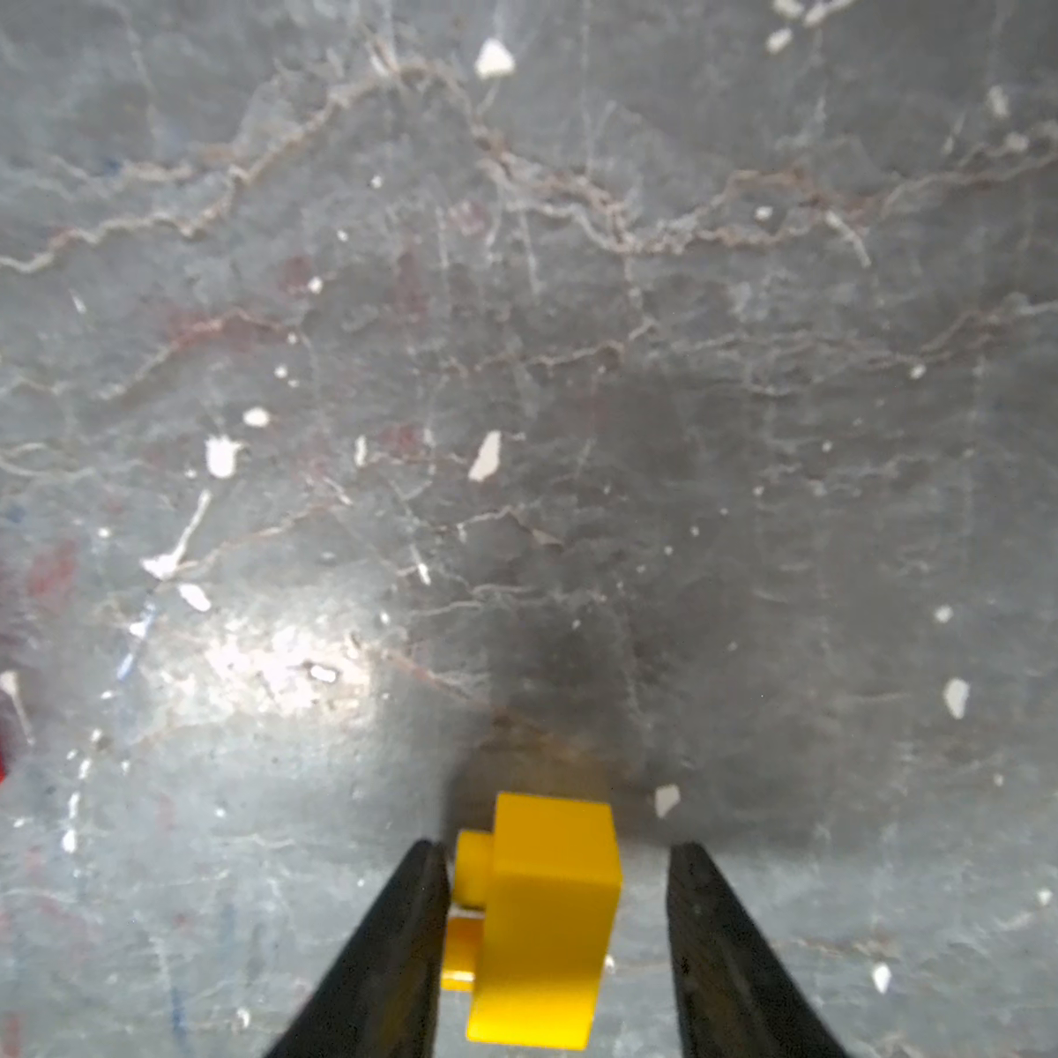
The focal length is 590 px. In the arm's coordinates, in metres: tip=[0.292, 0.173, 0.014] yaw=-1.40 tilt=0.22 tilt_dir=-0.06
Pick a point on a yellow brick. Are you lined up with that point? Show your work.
Yellow brick: pixel (547, 926)
Where the gripper would land: (571, 868)
Gap right in the picture ≈ -0.004 m
Gap up in the picture ≈ 0.002 m
Picture right, in the arm's axes = (cos(yaw), sin(yaw)) = (cos(-1.40), sin(-1.40)) = (0.170, -0.985)
Picture up, in the arm's axes = (-sin(yaw), cos(yaw)) = (0.985, 0.170)
Move = gap right × picture right + gap up × picture up = -0.004 × (0.170, -0.985) + 0.002 × (0.985, 0.170) = (0.001, 0.004) m
Goal = tip + move = (0.292, 0.173) + (0.001, 0.004) = (0.293, 0.177) m
Distance to move = √(0.001² + 0.004²) = 0.004 m
Lined up (within 0.02 m)? 0.004 < 0.02, so yes
